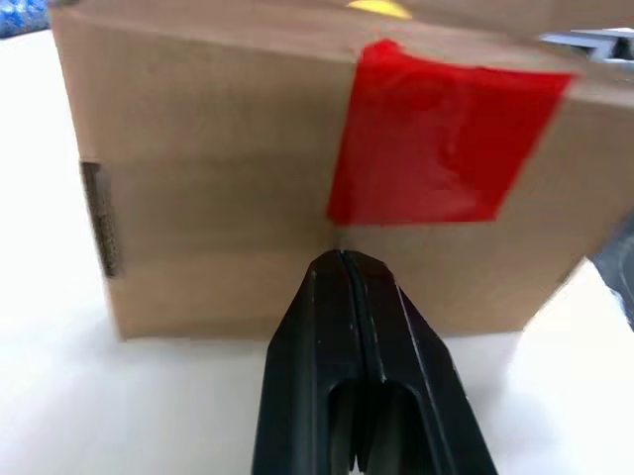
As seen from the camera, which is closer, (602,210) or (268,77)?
(268,77)

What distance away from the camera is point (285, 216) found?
0.089 meters

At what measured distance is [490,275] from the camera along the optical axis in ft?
0.365

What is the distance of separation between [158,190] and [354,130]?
0.041 metres

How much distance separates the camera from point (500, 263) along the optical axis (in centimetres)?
10.8

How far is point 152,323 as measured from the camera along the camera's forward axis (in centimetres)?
10.3

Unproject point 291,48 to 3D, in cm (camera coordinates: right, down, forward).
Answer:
(-0.4, -3.4, 6.8)

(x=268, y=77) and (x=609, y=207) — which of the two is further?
(x=609, y=207)

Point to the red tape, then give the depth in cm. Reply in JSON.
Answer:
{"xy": [446, 135], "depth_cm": 7.6}

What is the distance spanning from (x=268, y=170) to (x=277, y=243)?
2.0 cm

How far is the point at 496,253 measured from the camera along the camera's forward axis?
106mm

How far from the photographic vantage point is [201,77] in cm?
6.8

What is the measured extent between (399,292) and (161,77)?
0.056 meters

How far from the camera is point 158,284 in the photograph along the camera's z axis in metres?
0.094

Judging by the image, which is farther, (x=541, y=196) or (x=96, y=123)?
(x=541, y=196)

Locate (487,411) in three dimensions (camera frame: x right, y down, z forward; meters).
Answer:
(0.048, 0.049, 0.109)

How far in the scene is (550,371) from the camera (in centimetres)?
11.9

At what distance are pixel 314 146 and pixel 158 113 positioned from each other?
0.030 metres
